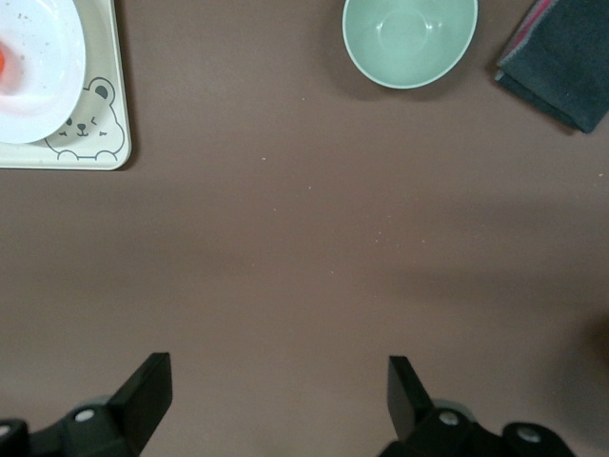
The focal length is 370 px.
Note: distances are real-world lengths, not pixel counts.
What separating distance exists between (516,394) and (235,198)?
0.444 m

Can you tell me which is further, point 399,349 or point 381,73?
point 399,349

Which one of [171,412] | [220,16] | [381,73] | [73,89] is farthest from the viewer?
[171,412]

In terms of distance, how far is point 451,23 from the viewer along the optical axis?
0.354 m

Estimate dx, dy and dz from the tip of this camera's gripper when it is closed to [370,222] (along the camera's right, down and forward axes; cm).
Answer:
(8.8, -6.9, 28.2)

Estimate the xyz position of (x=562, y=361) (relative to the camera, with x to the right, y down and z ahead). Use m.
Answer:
(0.319, 0.164, 0.455)

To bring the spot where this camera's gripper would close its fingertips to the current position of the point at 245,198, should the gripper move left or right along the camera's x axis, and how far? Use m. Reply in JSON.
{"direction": "left", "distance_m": 0.065}

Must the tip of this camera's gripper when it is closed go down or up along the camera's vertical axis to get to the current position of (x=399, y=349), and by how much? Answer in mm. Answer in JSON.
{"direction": "down", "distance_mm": 99}

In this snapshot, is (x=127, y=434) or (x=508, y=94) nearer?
(x=127, y=434)

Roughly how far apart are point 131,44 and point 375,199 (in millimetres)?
342

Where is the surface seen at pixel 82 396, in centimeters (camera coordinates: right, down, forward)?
(-36.2, 26.8, 58.7)

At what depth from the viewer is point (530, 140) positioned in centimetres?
39.4

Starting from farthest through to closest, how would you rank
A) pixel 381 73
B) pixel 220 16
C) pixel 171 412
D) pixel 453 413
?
pixel 171 412 → pixel 220 16 → pixel 381 73 → pixel 453 413

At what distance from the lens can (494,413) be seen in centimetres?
48.8

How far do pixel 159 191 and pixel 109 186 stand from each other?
0.071 m

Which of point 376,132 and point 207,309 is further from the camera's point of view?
point 207,309

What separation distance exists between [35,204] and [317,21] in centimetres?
44.8

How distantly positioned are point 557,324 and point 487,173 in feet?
0.680

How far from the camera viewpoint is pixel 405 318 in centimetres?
47.2

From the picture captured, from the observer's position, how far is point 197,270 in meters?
0.500

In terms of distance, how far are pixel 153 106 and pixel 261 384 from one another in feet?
1.326

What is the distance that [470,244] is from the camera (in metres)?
0.434

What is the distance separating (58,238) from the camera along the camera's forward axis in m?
0.517

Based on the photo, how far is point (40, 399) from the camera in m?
0.603

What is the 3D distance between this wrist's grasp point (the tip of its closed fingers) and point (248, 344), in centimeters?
37.6

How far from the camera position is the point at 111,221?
49.9 cm

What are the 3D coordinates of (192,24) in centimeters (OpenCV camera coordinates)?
(-13.0, -23.4, 41.6)
